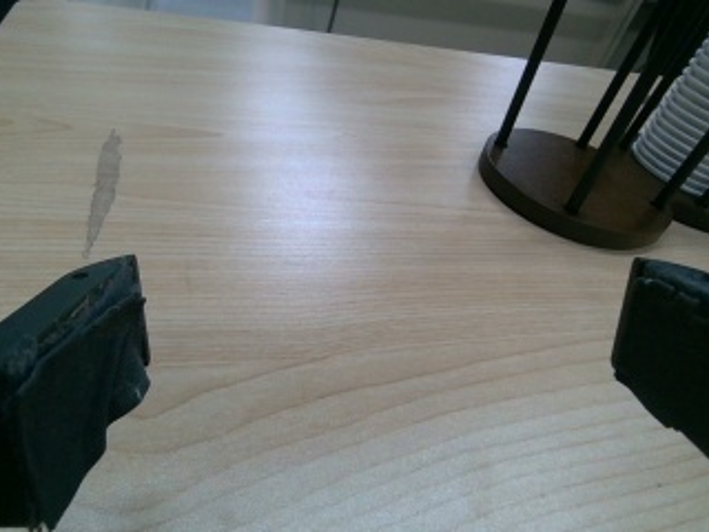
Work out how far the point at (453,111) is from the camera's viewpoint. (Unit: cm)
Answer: Roughly 34.4 cm
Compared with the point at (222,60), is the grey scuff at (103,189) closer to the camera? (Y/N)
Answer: Y
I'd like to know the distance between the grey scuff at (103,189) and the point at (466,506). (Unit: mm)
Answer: Roughly 180 mm
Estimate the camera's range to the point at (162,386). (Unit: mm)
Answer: Roughly 138 mm
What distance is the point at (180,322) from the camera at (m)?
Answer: Roughly 0.156 m
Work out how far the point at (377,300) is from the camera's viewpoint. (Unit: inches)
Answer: Roughly 7.3 in
